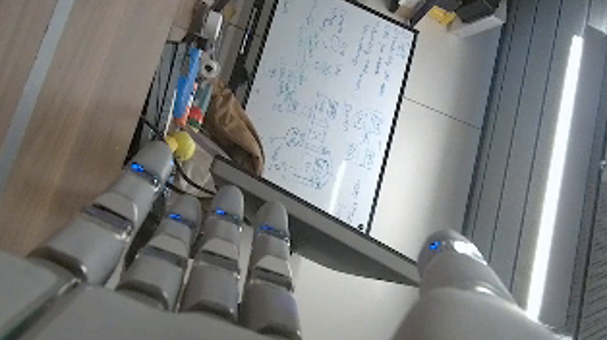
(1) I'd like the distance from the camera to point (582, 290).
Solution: 171 cm
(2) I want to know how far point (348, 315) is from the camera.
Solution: 250 cm
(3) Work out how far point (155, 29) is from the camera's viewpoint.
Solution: 47 cm
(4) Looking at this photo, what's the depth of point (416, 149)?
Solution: 250 cm
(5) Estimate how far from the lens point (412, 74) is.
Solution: 254 cm
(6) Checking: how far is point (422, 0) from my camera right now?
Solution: 242 cm
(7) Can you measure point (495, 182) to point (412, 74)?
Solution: 73 cm
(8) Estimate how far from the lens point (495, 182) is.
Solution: 234 cm
